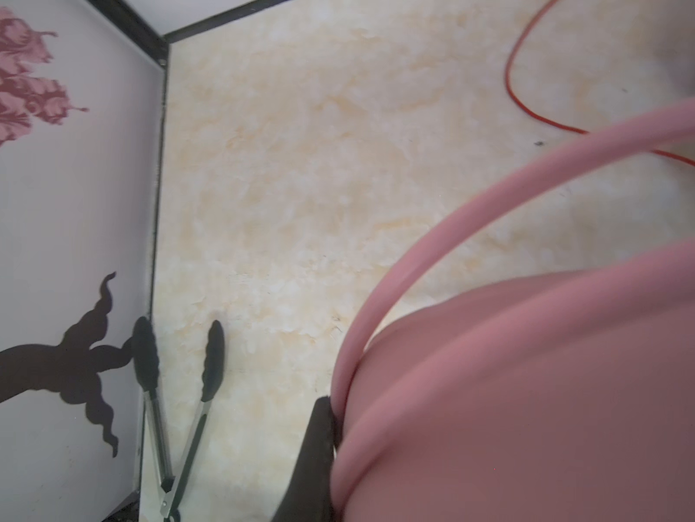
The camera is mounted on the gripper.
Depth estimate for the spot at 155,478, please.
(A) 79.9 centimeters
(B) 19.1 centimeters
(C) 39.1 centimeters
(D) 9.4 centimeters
C
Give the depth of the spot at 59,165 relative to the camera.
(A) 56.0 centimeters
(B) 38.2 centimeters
B
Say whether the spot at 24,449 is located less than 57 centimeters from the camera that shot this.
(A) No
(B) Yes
B
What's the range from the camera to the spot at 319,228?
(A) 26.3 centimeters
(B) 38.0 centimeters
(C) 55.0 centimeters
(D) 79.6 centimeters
B
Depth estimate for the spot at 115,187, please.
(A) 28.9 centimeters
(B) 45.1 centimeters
B
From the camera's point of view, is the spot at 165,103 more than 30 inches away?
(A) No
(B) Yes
A
